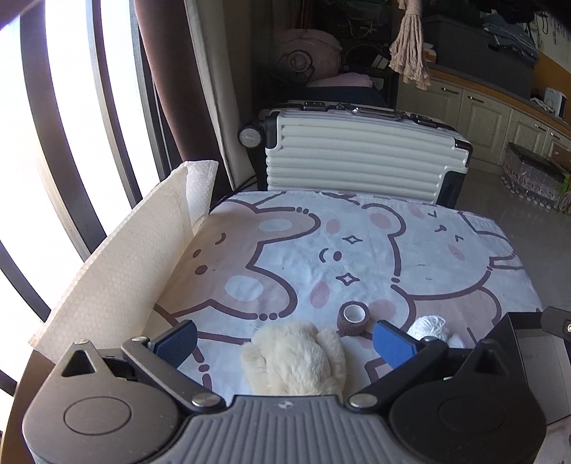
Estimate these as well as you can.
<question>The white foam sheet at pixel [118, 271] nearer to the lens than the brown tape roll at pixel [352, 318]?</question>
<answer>Yes</answer>
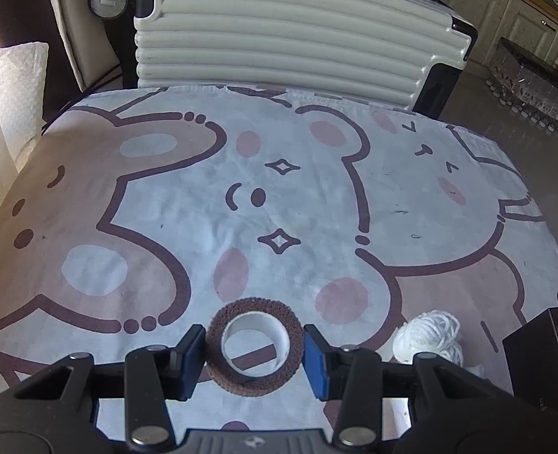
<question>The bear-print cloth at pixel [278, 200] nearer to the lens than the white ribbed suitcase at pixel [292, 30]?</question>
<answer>Yes</answer>
